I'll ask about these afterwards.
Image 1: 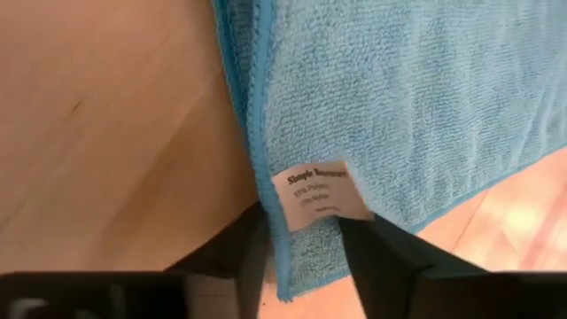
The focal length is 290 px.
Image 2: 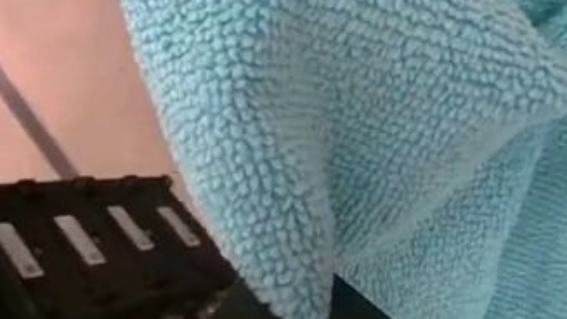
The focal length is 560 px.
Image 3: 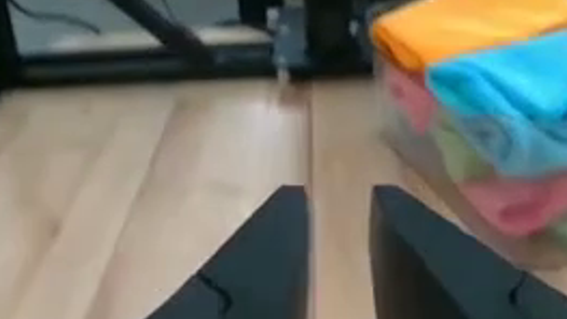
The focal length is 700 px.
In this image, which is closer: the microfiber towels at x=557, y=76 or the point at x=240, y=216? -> the microfiber towels at x=557, y=76
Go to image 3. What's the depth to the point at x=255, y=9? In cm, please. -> 111.8 cm
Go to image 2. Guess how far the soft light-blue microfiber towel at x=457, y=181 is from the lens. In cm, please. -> 11.4 cm
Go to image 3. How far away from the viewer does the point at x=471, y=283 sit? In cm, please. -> 7.4 cm
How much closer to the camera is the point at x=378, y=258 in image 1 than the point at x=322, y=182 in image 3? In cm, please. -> 48.0 cm
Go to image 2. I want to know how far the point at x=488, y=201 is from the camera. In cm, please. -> 13.3 cm
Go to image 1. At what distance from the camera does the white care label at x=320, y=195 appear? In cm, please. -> 9.1 cm
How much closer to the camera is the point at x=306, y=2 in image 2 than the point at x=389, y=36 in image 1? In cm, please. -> 2.3 cm
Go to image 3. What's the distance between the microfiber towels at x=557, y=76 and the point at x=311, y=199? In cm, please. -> 19.8 cm
